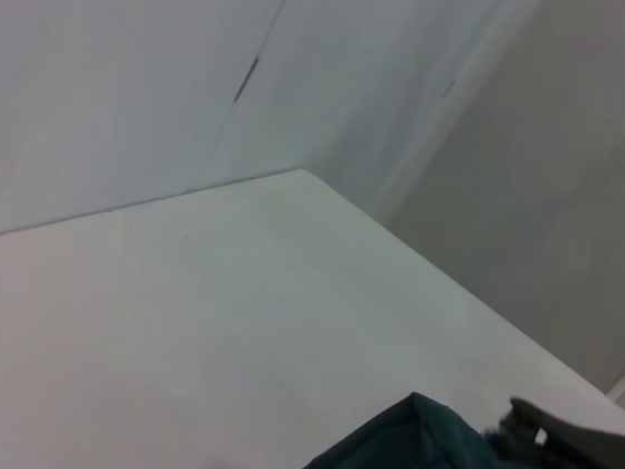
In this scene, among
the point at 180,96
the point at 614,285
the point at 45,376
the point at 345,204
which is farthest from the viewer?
the point at 614,285

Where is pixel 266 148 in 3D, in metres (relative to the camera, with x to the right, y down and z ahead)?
(-0.049, -0.091, 0.713)

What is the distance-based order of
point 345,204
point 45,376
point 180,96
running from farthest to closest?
1. point 345,204
2. point 180,96
3. point 45,376

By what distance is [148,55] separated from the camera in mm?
445

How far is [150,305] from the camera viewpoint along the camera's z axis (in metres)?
0.481

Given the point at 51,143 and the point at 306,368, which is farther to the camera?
the point at 306,368

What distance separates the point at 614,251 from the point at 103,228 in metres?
1.249

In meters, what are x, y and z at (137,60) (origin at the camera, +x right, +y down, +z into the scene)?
(-0.113, -0.113, 0.438)

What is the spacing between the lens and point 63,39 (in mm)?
374

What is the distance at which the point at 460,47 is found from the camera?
43.08 inches

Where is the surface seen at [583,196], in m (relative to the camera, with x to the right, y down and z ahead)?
(0.588, -0.083, 1.472)

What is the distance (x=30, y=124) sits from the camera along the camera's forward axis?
39.9 cm

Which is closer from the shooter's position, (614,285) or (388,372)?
(388,372)

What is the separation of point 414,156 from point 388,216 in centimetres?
25.6

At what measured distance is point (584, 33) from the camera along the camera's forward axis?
1409mm

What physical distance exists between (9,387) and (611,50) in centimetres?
137.0

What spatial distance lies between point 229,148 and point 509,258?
1.084 m

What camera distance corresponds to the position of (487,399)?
0.638m

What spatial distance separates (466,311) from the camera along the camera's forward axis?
2.547ft

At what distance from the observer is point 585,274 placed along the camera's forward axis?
150.4 centimetres

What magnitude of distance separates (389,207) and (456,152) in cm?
20.4

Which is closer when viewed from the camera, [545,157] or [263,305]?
[263,305]

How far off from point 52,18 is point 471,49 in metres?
0.937
